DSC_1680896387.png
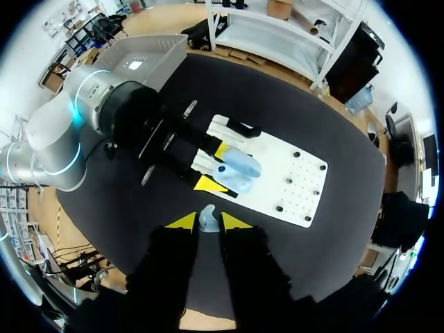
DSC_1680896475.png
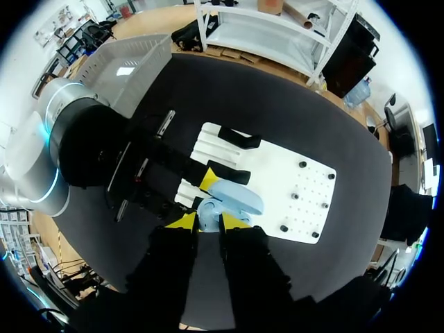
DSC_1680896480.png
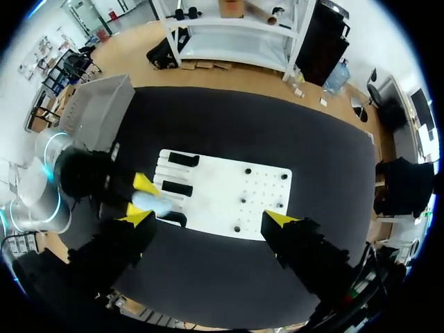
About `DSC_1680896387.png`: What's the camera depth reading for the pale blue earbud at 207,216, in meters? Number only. 0.100
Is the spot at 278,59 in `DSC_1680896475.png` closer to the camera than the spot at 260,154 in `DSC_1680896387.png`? no
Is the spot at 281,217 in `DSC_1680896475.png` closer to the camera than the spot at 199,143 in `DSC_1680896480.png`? yes
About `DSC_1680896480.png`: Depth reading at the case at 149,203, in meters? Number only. 0.168
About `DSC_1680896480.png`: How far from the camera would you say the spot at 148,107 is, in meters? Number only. 0.361
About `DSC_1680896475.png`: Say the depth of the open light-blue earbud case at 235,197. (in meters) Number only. 0.108
